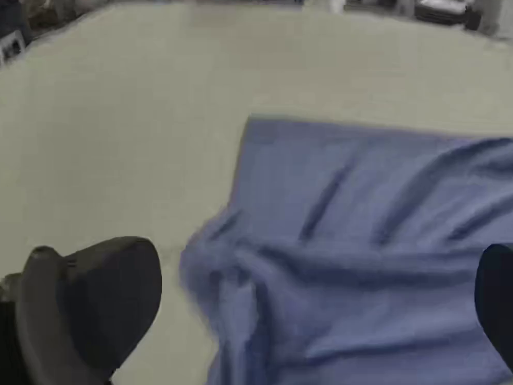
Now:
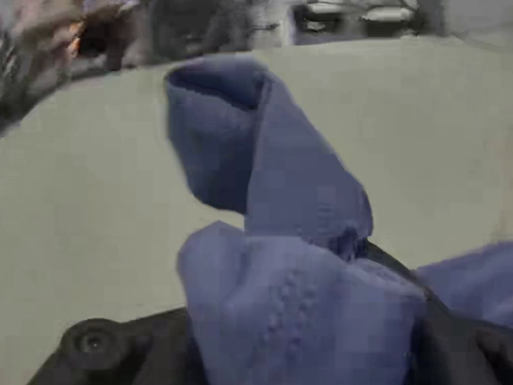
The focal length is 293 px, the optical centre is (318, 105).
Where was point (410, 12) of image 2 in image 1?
[465, 6]
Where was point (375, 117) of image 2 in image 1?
[411, 96]
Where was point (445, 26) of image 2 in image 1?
[497, 29]
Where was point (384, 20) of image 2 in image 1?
[439, 8]
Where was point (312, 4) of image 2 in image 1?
out of view
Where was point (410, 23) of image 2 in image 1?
[463, 18]
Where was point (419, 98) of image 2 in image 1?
[456, 88]
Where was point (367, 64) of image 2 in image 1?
[413, 45]
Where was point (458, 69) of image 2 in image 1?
[499, 71]
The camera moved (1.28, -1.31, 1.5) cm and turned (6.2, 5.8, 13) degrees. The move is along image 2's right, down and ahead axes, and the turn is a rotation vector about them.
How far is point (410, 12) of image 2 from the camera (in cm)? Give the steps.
Match in image 1: (465, 6)
Lens distortion: too large to triangulate
Depth ~ 293.2 cm
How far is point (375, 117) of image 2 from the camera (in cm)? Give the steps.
Match in image 1: (411, 96)
Lens distortion: small
Without the rotation = (411, 96) rotated by (-6.2, -5.8, -13) degrees = (379, 110)
Parallax in y = 110 - 117 = -7 px, too small to triangulate
Depth ~ 49.5 cm
